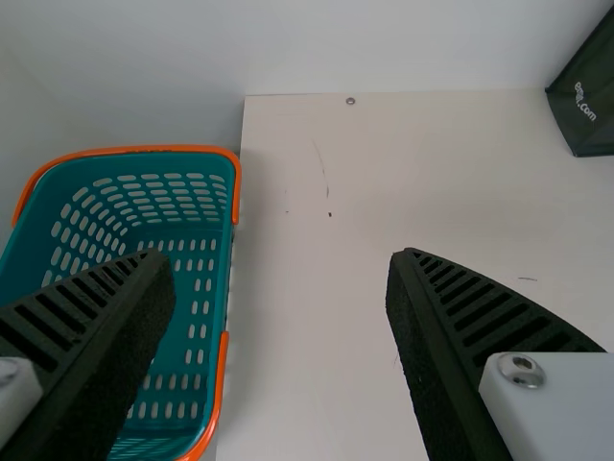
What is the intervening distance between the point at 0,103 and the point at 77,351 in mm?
625

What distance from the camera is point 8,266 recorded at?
40.6 centimetres

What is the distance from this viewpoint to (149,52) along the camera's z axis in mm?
534

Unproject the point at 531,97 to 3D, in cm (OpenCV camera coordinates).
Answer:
(35.4, -20.0, 58.5)

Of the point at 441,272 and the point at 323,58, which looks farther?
the point at 323,58

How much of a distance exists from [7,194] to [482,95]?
0.737 meters

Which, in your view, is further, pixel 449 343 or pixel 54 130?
pixel 54 130

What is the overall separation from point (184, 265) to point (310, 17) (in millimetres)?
418

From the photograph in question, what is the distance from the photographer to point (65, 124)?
64.1 centimetres

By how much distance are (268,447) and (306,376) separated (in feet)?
0.254

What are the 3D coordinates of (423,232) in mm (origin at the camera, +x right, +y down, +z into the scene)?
(150, 11, 482)

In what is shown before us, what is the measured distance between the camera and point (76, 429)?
0.067 meters

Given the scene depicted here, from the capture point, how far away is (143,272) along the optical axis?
102mm

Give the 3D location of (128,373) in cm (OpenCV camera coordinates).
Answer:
(-4.2, 3.5, 8.7)

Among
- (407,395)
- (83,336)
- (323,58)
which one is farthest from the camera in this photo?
(323,58)

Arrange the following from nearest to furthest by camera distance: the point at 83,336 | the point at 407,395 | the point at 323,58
the point at 83,336, the point at 407,395, the point at 323,58

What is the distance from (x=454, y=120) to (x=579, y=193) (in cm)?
19.8

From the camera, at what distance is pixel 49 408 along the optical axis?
0.209 ft

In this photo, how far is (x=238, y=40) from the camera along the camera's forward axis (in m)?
0.519

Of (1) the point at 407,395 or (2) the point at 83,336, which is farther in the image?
(1) the point at 407,395

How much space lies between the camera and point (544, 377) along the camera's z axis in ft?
0.212

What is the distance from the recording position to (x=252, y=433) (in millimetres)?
383

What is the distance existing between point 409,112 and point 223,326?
0.415 meters
